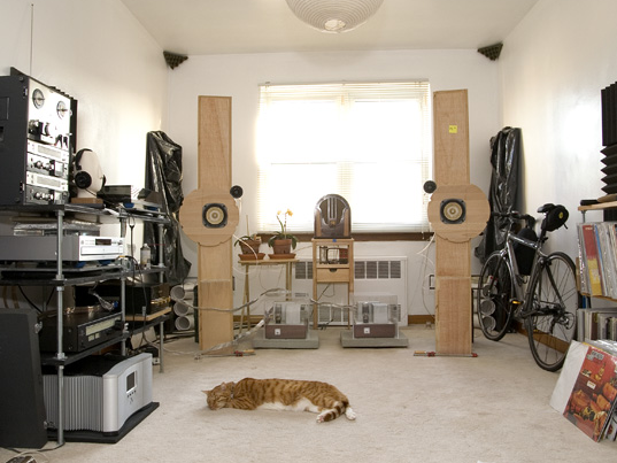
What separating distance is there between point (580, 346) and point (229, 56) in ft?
14.5

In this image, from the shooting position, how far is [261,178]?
530cm

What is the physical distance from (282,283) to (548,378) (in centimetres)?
282

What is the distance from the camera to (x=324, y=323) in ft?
16.4

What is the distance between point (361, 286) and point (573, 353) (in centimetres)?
280

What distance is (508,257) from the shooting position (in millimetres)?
3930

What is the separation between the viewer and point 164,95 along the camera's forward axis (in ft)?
17.2

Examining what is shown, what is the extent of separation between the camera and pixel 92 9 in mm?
3647

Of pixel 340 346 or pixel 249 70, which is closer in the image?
pixel 340 346

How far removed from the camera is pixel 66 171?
2642mm

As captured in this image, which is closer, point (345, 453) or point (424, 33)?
point (345, 453)

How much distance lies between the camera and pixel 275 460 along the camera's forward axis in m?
1.96

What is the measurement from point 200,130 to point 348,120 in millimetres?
1977

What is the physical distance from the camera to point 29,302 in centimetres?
273

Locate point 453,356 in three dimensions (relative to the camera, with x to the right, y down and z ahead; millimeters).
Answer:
(1088, 942, 3707)

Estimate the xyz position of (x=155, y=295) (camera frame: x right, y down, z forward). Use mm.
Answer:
(-1041, 438, 3329)

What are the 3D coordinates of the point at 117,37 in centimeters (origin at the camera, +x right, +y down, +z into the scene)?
(-160, -163, 408)

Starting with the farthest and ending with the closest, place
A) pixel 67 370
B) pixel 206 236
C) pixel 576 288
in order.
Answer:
pixel 206 236, pixel 576 288, pixel 67 370

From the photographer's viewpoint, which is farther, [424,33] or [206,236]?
[424,33]

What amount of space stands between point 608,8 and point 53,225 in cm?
354

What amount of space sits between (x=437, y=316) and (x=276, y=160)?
8.16 feet

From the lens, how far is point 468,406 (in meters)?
2.59

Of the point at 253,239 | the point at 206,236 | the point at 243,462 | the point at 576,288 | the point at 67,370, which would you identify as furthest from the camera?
the point at 253,239
